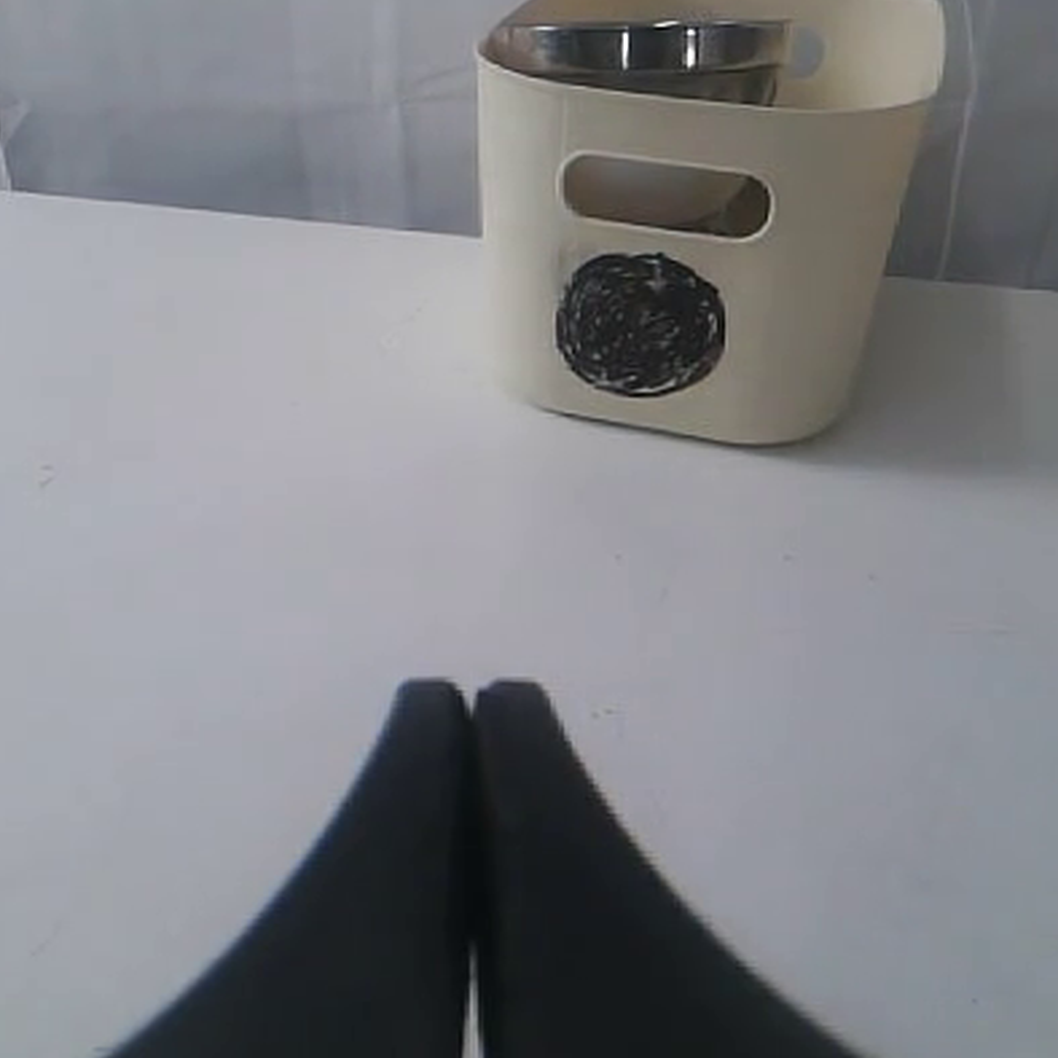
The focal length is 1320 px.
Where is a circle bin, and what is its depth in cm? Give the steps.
Pixel: (699, 243)
Opposite edges: (479, 185), (896, 220)
Size in the image = √((896 − 479)² + (220 − 185)²) = 418 px
True size ≈ 18.2 cm
Depth = focal length × true size ÷ size in the image = 1320 × 18.2 ÷ 418 = 57.5 cm
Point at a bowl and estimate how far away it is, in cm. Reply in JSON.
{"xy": [645, 52], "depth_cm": 69.1}
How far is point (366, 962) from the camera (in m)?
0.074
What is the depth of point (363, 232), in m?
0.816
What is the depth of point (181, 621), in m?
0.467
